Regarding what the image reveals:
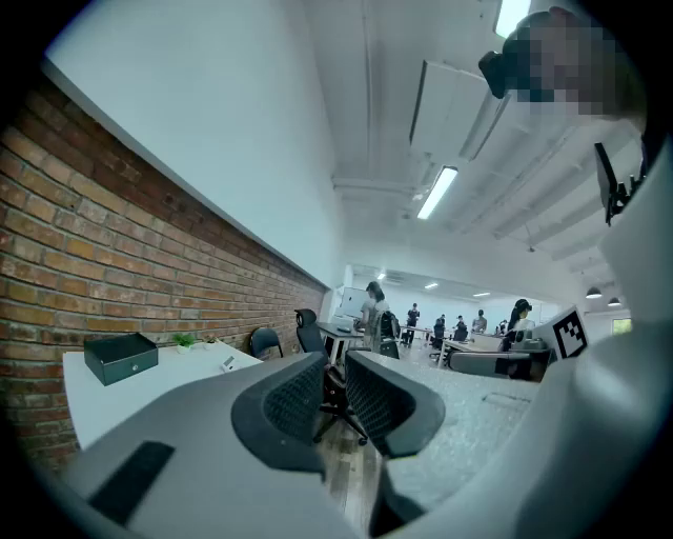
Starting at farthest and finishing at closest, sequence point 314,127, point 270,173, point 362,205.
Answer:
point 362,205, point 314,127, point 270,173

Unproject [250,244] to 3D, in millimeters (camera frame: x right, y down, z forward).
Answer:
(-611, -187, 1050)

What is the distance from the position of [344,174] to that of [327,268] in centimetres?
166.1

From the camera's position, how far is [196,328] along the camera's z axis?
0.670 metres

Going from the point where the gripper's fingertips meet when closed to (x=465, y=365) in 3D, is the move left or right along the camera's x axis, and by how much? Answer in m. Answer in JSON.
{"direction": "right", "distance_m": 0.156}

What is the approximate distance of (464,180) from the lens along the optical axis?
192.0 cm

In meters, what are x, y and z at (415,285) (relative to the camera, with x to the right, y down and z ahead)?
(2.666, 0.504, 4.983)

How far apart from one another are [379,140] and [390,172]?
596 mm

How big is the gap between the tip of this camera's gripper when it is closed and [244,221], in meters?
0.894

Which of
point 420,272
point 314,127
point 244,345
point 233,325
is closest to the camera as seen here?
point 233,325

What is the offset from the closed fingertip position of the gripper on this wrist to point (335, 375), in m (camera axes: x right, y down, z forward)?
(-0.010, 0.801, 1.051)

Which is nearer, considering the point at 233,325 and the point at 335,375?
the point at 233,325

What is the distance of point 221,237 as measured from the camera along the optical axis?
0.786 meters

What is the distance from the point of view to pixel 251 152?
67.3cm

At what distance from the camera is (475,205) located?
2.343 m

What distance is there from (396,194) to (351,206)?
127.4cm

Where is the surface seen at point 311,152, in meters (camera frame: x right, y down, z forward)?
(-0.238, -1.158, 1.330)

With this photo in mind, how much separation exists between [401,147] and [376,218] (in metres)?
1.844

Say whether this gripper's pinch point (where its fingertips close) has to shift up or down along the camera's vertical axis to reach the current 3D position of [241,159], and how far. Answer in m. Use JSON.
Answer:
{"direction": "up", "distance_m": 0.609}

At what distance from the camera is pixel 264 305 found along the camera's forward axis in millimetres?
1332

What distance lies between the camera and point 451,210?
2.699m

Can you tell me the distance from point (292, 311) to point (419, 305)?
182.48 inches

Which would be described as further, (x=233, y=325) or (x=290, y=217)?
(x=290, y=217)

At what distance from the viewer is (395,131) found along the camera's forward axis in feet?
4.921

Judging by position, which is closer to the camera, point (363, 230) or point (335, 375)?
point (335, 375)

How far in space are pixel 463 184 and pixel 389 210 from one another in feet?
4.811

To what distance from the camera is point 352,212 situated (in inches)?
134.79
